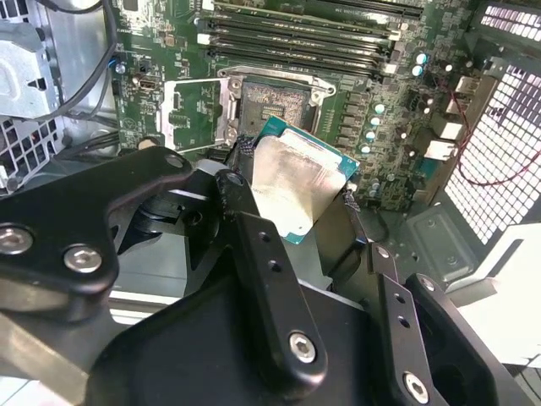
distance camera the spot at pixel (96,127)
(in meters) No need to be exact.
0.33 m.
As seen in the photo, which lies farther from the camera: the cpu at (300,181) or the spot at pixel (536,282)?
The spot at pixel (536,282).
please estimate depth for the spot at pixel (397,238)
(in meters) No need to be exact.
0.32 m.
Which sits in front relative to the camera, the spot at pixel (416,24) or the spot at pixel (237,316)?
The spot at pixel (237,316).
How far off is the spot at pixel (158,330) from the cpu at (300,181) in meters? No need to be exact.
0.10 m.
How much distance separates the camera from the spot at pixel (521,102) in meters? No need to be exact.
0.23 m.
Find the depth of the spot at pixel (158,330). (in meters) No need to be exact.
0.06 m.
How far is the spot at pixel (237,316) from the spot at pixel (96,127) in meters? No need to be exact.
0.33 m.
